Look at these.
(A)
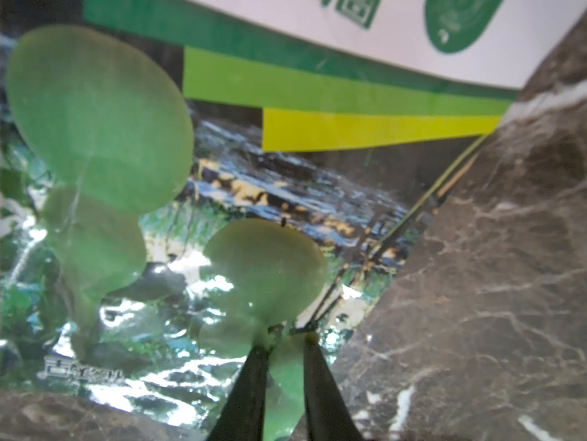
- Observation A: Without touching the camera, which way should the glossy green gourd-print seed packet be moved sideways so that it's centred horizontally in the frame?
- right
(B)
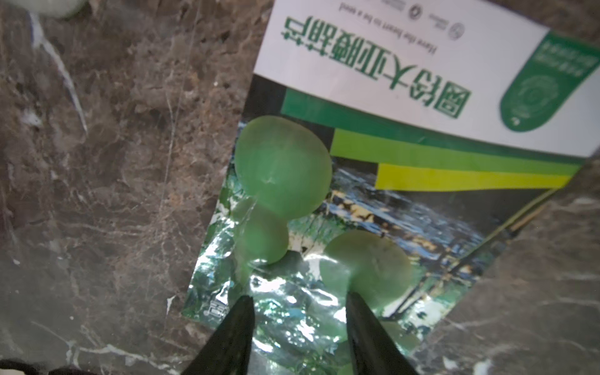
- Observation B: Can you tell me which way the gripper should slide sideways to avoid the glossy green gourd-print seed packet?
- left
